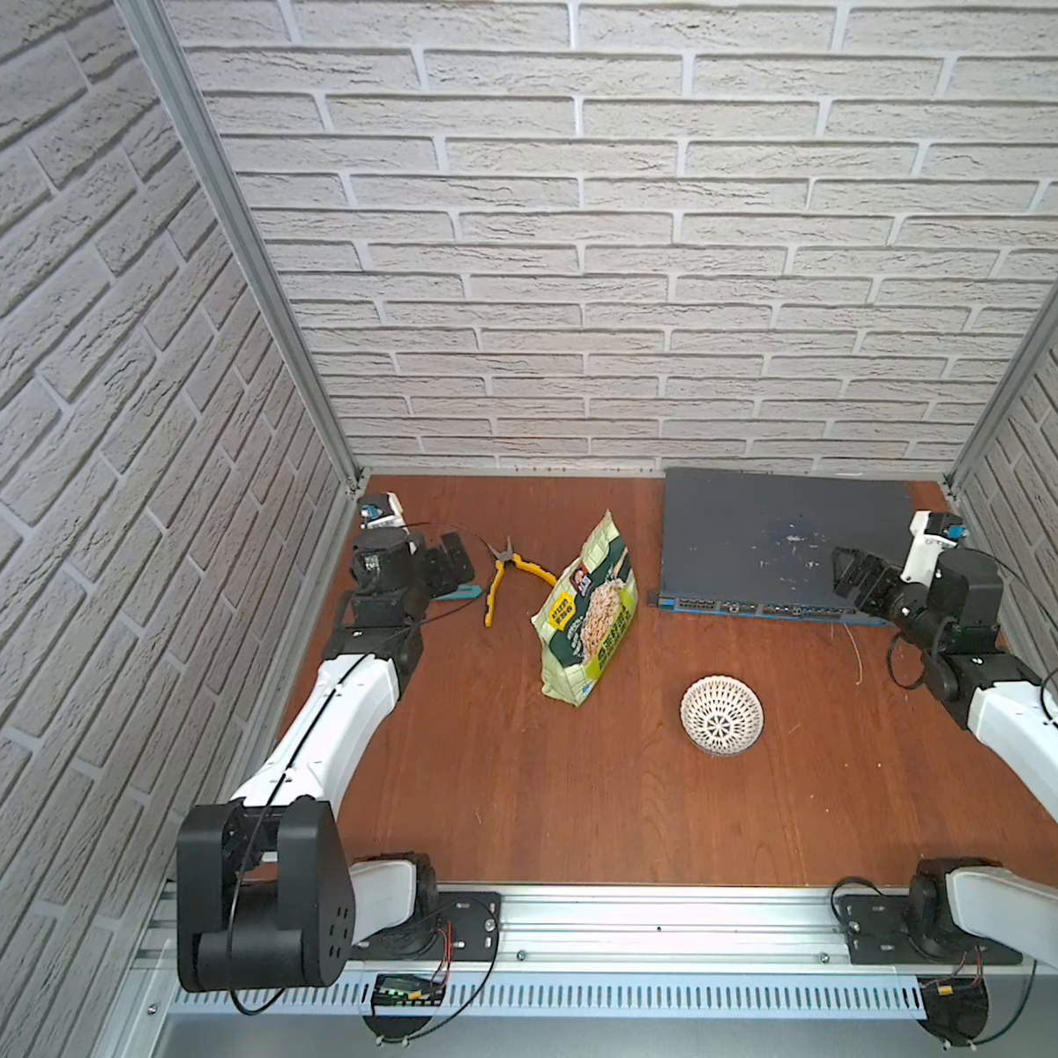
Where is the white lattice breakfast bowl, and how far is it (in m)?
(721, 715), 0.915 m
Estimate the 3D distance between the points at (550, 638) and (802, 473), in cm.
68.7
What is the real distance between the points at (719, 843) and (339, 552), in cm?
79.1
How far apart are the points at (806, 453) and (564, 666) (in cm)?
66.6
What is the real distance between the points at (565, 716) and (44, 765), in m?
0.569
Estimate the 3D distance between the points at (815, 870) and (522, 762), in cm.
40.3
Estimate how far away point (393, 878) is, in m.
0.616
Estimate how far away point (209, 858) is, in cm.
41.0
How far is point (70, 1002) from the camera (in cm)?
64.9
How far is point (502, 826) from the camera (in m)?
0.833
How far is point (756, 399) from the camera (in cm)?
114.0
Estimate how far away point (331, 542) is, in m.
1.183
